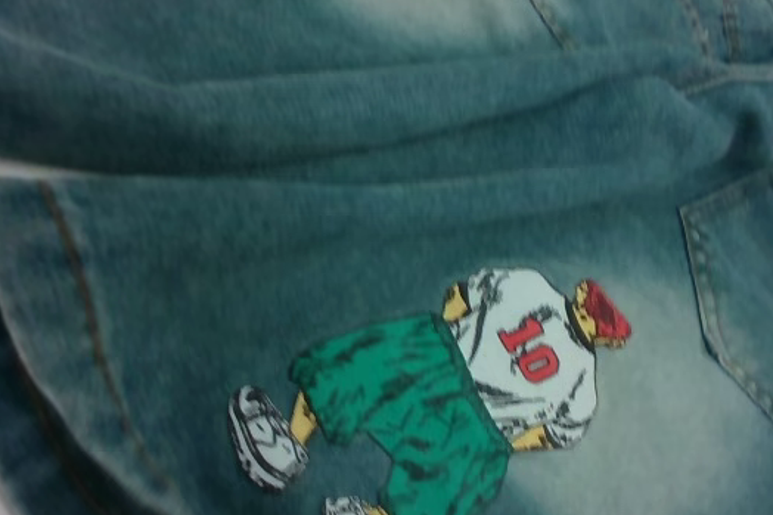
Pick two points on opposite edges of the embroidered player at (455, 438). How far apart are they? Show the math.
Real size ≈ 5.5 cm
Opposite edges: (401, 319), (485, 505)
Size in the image = √((485 − 401)² + (505 − 319)²) = 204 px
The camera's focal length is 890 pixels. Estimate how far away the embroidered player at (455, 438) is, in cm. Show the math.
Distance from the camera = focal length × real size / size in the image = 890 × 5.5 / 204 = 24.0 cm
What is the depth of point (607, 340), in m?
0.297
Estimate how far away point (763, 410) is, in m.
0.335
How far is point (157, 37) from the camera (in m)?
0.239
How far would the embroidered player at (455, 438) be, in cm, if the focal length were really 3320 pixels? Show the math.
Distance from the camera = focal length × real size / size in the image = 3320 × 5.5 / 204 = 89.5 cm
